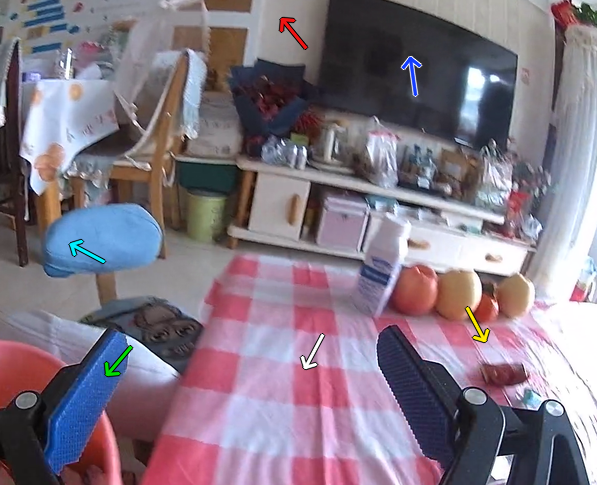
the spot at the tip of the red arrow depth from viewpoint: 1.408 m
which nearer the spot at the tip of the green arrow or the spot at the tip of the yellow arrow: the spot at the tip of the green arrow
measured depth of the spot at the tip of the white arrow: 0.315 m
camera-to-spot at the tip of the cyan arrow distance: 0.472 m
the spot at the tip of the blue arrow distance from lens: 1.449 m
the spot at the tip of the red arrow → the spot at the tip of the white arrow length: 1.711 m
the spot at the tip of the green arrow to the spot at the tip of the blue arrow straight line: 1.841 m
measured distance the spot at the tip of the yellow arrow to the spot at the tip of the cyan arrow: 0.712 m
